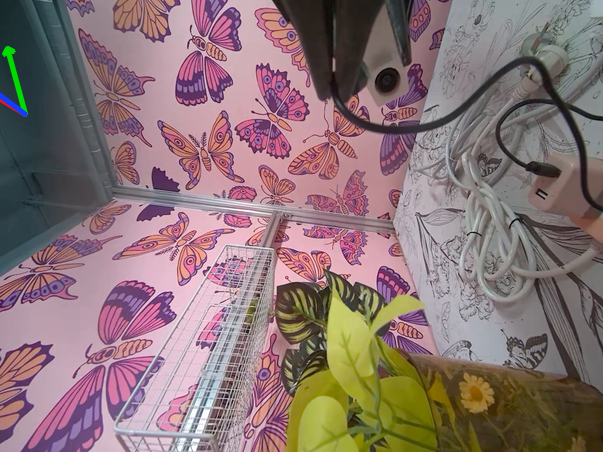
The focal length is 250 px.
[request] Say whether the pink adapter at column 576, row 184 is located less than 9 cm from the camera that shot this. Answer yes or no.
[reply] no
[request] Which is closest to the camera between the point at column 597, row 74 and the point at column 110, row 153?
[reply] the point at column 597, row 74
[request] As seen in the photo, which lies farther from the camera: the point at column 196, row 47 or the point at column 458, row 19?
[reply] the point at column 196, row 47
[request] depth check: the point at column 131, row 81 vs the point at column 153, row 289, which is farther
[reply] the point at column 131, row 81
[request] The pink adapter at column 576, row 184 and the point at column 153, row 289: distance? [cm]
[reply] 71.6 cm
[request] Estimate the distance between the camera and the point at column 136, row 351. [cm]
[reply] 49.6 cm
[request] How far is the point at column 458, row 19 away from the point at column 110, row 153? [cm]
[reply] 101.0 cm
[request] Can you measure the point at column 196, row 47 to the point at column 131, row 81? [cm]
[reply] 21.4 cm
